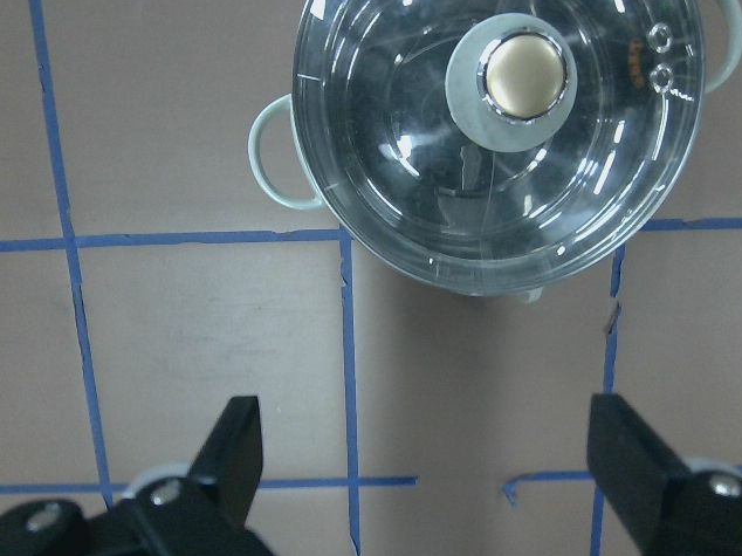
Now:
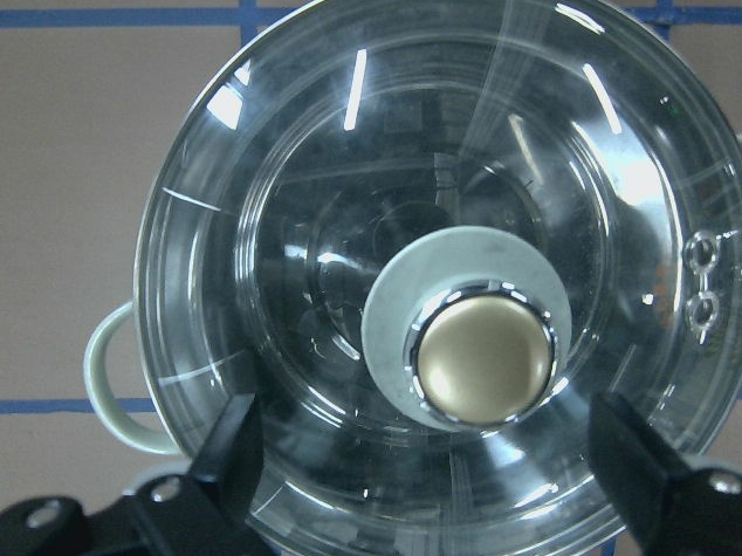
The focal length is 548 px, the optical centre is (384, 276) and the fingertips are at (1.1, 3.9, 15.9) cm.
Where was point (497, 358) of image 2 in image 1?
[534, 71]
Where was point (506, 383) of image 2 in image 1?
[539, 85]
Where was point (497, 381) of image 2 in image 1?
[534, 85]
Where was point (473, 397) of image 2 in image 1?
[521, 98]
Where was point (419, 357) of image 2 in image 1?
[487, 80]
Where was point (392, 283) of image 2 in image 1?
[465, 50]
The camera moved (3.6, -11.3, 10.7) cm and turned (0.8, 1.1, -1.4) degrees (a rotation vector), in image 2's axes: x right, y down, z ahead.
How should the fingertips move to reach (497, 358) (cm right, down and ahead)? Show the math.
Same point in image 1: (534, 71)
Lens distortion: small
Without the rotation = (534, 71) rotated by (-0.8, -1.1, 1.4) degrees = (527, 84)
Shift in y = 84 - 358 = -274 px
Pixels from centre = 84 - 276 = -192 px
Depth = (focal length * move down - pixels from centre * move ahead) / shift = (548 * (-11.3) - (-192) * 10.7) / (-274) = (-6192.4 - (-2054.4)) / (-274) = -4138 / (-274) = 15.1 cm
Right of the camera = (x - centre x) * depth / focal length = (497 - 384) * 15.1 / 548 = 3.1 cm
Down from the camera = (y - centre y) * depth / focal length = (358 - 276) * 15.1 / 548 = 2.3 cm
Offset = (right, down, depth) - fingertips = (3.1, 2.3, 15.1) - (1.1, 3.9, 15.9) = (2.0, -1.6, -0.8) cm
Between the fingers? maybe
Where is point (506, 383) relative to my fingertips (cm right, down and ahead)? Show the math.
Same point in image 1: (539, 85)
Lens distortion: small
Without the rotation = (539, 85) rotated by (-0.8, -1.1, 1.4) degrees = (531, 98)
Shift in y = 98 - 383 = -285 px
Pixels from centre = 98 - 276 = -178 px
Depth = (focal length * move down - pixels from centre * move ahead) / shift = (548 * (-11.3) - (-178) * 10.7) / (-285) = (-6192.4 - (-1904.6)) / (-285) = -4287.8 / (-285) = 15.0 cm
Right of the camera = (x - centre x) * depth / focal length = (506 - 384) * 15.0 / 548 = 3.3 cm
Down from the camera = (y - centre y) * depth / focal length = (383 - 276) * 15.0 / 548 = 2.9 cm
Offset = (right, down, depth) - fingertips = (3.3, 2.9, 15.0) - (1.1, 3.9, 15.9) = (2.2, -1.0, -0.9) cm
Between the fingers? maybe
